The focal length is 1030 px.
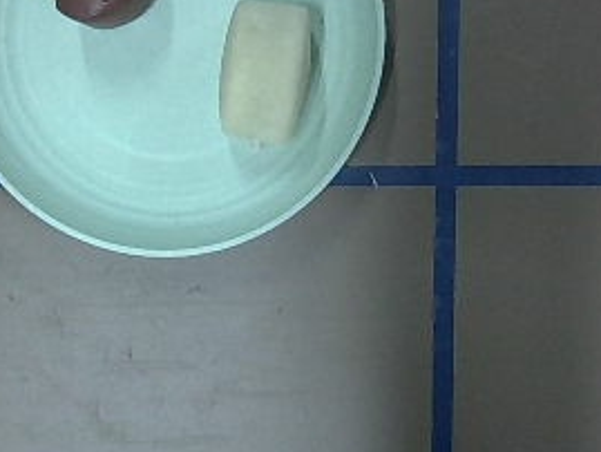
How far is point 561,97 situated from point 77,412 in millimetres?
279

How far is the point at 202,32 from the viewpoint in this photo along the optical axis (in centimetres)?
48.4

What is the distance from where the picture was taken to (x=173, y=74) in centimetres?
48.6

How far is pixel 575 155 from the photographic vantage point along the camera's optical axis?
0.493 meters

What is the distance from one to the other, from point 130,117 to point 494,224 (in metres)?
0.181

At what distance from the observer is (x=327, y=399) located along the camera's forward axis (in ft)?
1.655

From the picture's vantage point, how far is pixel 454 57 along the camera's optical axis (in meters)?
0.488

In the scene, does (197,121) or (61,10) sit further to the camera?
(197,121)

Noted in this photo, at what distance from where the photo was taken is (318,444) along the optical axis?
50.7cm

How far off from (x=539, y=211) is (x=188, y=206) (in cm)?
16.7

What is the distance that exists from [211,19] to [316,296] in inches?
5.55

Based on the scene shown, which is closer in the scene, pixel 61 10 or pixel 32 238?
pixel 61 10

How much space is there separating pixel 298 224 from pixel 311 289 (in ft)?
0.105

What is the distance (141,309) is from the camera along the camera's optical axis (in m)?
0.500

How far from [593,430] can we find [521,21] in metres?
0.200

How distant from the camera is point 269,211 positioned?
1.563 ft

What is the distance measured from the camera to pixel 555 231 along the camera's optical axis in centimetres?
49.6

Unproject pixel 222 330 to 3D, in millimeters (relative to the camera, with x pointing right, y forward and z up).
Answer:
(-38, 501, -50)

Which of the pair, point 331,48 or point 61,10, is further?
point 331,48

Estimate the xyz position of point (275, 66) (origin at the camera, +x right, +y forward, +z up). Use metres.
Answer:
(-0.011, 0.447, 0.069)

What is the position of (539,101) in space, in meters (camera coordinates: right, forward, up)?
(0.113, 0.490, 0.059)
